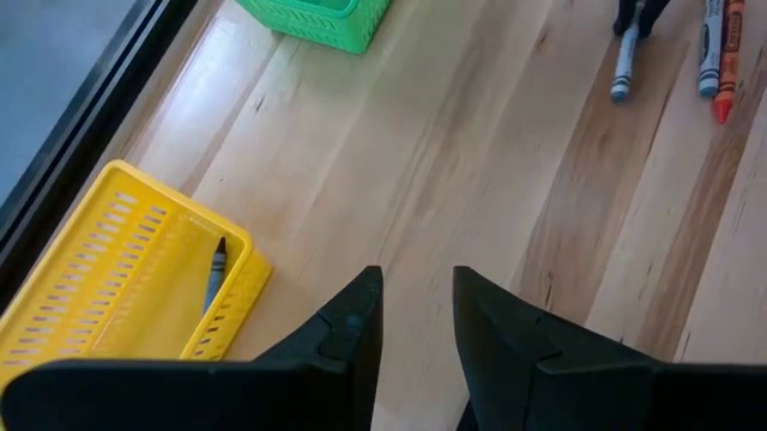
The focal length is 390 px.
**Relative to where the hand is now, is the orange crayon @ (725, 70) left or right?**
Right, as far as I can tell.

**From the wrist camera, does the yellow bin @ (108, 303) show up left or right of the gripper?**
Left, as far as I can tell.

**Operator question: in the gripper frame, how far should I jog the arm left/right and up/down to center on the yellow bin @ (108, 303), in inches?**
The alignment correction needed for the yellow bin @ (108, 303) in the gripper frame is 7.7 inches left and 3.4 inches down.

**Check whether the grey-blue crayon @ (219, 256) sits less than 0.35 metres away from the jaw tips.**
yes

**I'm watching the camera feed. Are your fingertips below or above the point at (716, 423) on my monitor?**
In the photo, the fingertips are above the point at (716, 423).

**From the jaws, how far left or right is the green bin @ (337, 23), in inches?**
Estimate: 1.6 inches left.

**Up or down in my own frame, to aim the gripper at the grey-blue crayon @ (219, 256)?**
Go down.

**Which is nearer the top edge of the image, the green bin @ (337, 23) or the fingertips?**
The green bin @ (337, 23) is closer to the top edge than the fingertips.

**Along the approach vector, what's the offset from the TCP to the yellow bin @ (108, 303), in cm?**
Something like 12.5 centimetres.

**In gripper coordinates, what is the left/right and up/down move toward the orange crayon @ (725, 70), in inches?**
It's 7.4 inches right and 2.4 inches up in the gripper's frame.

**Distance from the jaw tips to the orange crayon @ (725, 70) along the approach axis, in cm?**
Approximately 14.4 centimetres.

